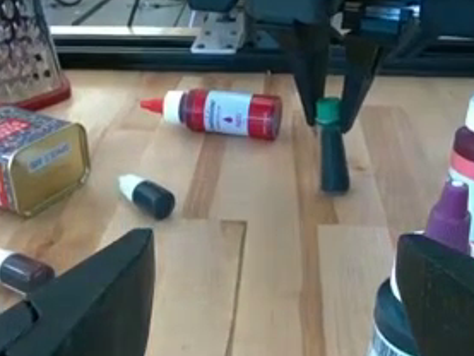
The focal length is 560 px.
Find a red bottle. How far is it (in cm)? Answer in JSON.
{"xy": [221, 115], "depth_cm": 44.9}
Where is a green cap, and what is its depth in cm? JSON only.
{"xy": [327, 112], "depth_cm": 35.7}
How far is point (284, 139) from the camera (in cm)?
45.4
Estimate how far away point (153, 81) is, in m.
0.584
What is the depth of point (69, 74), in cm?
60.3
